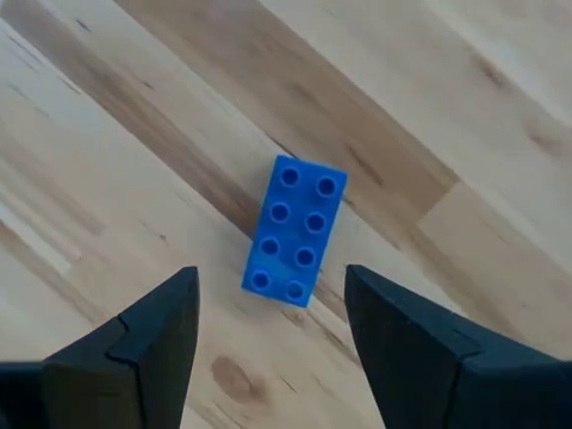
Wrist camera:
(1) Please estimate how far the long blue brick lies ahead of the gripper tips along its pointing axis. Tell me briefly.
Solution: Something like 6.2 centimeters.
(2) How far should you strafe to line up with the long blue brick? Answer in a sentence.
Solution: It comes to 1.3 centimeters to the right.
